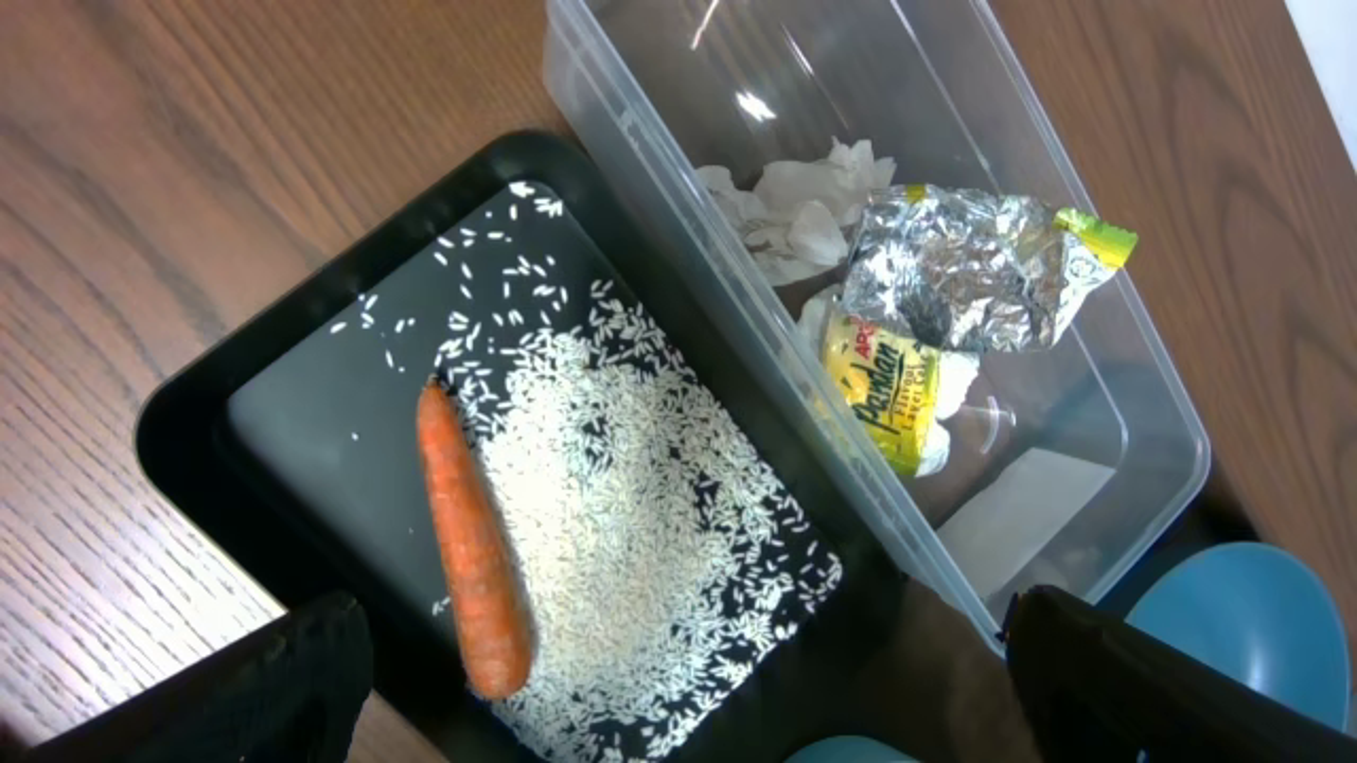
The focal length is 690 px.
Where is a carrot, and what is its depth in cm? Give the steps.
Location: (473, 549)
Opposite edges: (442, 391), (506, 695)
Span in pixels = √((506 - 442)² + (695 - 391)²) = 311 px
Actual span ≈ 12.6 cm
Depth = focal length × actual span / span in pixels = 690 × 12.6 / 311 = 28.0 cm
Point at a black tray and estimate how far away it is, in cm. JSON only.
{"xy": [289, 541], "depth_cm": 27.1}
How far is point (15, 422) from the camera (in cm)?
24.8
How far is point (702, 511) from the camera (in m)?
0.323
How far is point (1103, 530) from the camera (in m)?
0.293
